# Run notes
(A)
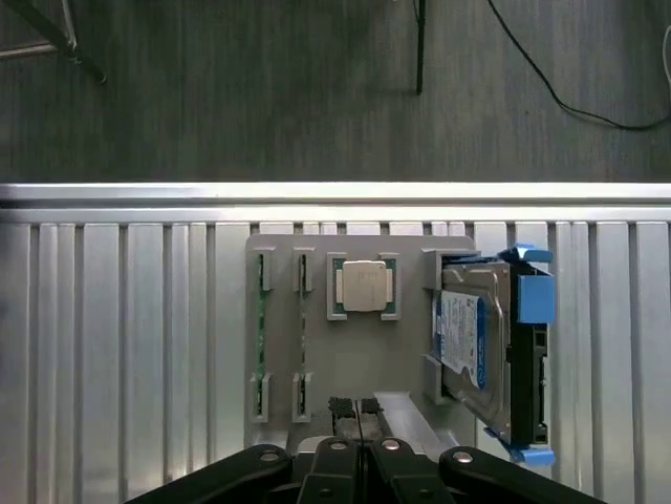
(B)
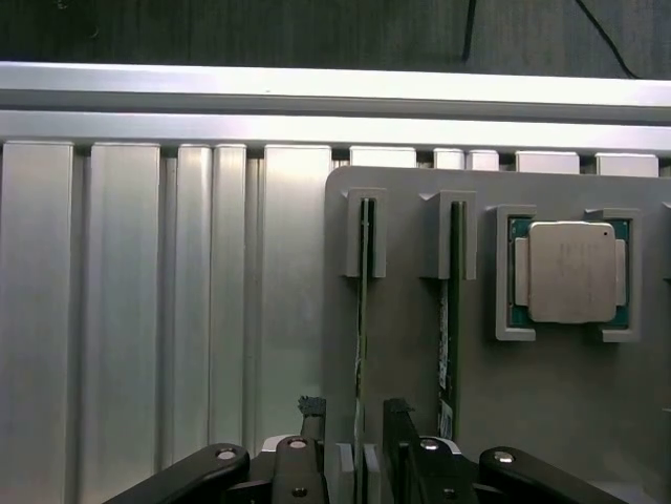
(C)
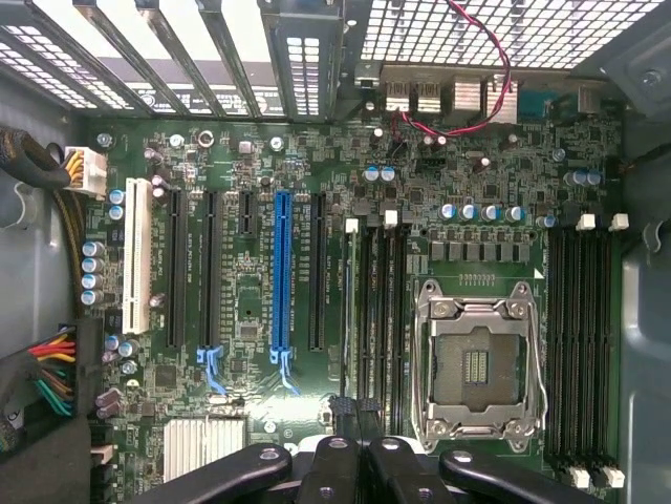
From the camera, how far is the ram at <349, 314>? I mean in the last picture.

Approximately 0.244 m

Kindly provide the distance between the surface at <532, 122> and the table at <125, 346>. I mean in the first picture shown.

Approximately 1.305 m

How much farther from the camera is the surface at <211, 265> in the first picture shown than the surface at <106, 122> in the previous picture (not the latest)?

0.190 m

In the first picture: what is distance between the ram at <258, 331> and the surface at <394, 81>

Approximately 1.108 m

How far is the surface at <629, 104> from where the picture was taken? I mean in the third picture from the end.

Approximately 1.294 m

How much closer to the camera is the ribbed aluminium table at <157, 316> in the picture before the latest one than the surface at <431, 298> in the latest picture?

0.055 m

